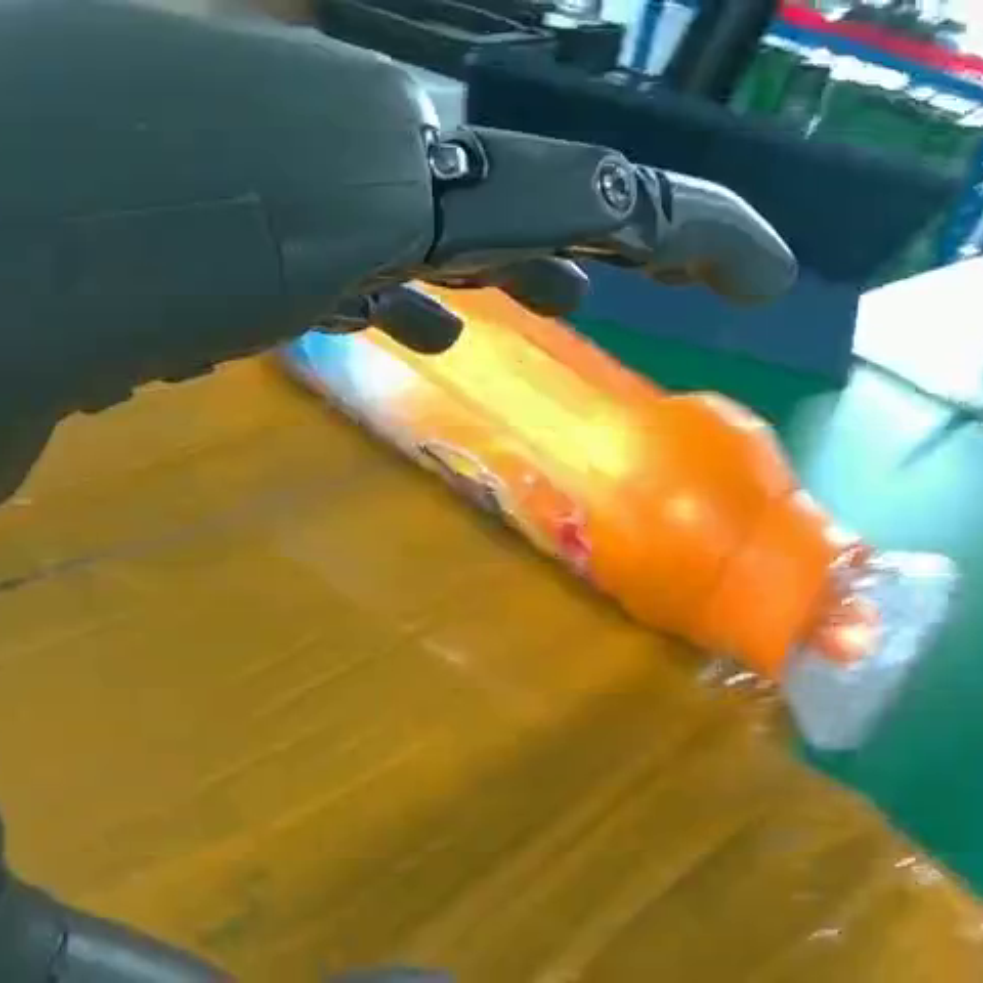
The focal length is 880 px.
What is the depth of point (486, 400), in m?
0.279
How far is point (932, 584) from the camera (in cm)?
23.6
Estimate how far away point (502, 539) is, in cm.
31.0
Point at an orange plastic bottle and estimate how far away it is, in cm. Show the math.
Position in the image: (633, 472)
Endpoints: (561, 560), (680, 393)
Apparent span = sqrt((680 - 561)^2 + (560 - 393)^2) = 205 px
Real span ≈ 6.3 cm
Distance from the camera = focal length * real span / apparent span = 880 * 6.3 / 205 = 27.0 cm
